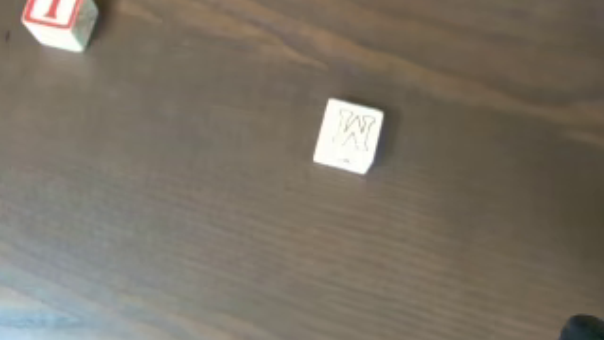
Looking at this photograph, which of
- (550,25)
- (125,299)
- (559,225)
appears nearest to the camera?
(125,299)

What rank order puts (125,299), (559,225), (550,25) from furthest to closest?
1. (550,25)
2. (559,225)
3. (125,299)

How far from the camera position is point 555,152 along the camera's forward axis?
0.363 m

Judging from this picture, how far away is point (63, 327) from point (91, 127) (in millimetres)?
113

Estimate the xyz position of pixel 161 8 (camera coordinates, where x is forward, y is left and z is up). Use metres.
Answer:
(0.370, 0.088, 0.100)

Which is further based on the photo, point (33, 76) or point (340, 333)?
point (33, 76)

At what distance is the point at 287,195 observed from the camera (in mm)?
349

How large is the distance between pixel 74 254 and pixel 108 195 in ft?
0.122

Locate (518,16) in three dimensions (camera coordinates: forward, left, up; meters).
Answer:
(0.381, -0.131, 0.094)

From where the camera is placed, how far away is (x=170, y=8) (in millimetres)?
371

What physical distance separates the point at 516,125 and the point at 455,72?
46mm

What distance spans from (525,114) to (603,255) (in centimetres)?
8.8

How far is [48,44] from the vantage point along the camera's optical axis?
360 mm

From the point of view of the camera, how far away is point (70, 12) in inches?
13.15

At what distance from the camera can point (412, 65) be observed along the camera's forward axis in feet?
1.215

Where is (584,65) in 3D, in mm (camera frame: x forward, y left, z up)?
(376, -167, 63)

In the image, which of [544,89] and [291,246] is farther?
[544,89]

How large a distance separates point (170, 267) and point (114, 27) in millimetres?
151

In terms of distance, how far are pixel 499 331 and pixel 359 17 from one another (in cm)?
19.5

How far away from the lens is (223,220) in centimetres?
34.3

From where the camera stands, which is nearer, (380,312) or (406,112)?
(380,312)

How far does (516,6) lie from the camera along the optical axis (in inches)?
15.07

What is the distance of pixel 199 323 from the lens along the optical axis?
33.0 centimetres
